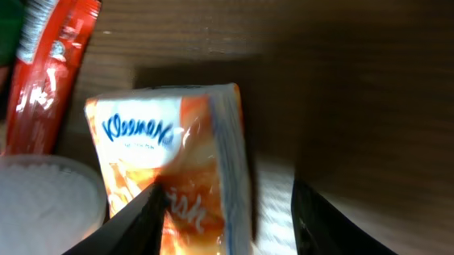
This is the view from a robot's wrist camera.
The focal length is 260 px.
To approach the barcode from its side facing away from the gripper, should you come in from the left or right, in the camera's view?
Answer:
Left.
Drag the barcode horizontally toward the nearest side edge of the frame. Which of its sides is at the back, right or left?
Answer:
Right.
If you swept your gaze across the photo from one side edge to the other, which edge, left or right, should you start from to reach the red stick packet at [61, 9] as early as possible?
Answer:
Left.
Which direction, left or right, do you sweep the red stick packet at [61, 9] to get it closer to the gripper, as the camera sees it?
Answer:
Right.
